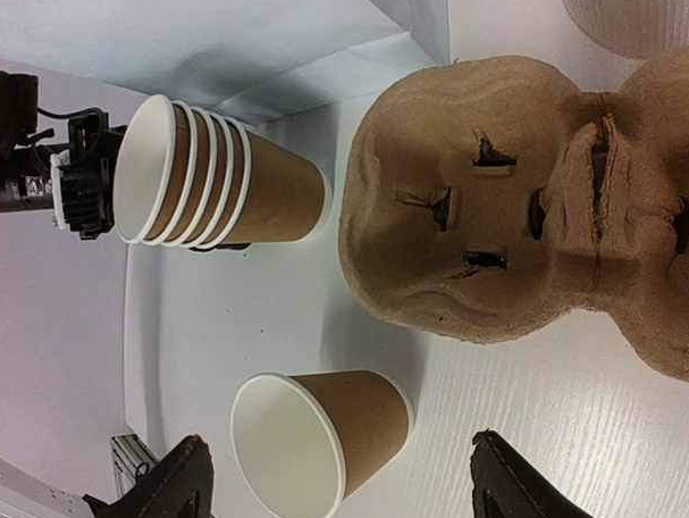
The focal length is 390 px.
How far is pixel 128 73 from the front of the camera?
0.771 feet

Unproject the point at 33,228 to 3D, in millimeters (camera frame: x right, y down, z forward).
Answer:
(-465, -46, 455)

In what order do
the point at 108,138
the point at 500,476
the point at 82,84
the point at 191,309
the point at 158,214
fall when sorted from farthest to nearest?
the point at 82,84 > the point at 191,309 > the point at 108,138 > the point at 158,214 > the point at 500,476

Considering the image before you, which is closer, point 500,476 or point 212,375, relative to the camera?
point 500,476

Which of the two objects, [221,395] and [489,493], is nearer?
[489,493]

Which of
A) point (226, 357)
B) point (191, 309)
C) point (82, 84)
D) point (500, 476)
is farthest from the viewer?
point (82, 84)

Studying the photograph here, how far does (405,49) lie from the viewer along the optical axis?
20.9cm

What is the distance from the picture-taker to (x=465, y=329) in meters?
0.127

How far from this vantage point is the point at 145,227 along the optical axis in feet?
0.620

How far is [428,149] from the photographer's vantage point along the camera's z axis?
0.181m

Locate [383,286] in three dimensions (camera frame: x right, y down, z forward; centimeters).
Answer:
(1.6, 1.1, 15.9)

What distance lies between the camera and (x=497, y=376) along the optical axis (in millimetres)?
207

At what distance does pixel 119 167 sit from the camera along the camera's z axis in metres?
0.228

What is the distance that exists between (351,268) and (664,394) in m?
0.175

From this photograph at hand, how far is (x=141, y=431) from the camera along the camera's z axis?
0.541 meters

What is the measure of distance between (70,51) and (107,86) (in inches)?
16.20

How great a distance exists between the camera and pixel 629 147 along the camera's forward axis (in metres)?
0.094

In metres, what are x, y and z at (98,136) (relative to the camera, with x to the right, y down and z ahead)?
(-0.187, -0.093, 0.246)

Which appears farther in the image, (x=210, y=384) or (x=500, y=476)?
(x=210, y=384)

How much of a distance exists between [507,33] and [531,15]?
2.1cm

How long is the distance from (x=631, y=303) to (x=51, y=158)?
14.23 inches

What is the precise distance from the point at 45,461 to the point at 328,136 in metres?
0.690

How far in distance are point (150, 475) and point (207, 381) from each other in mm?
359
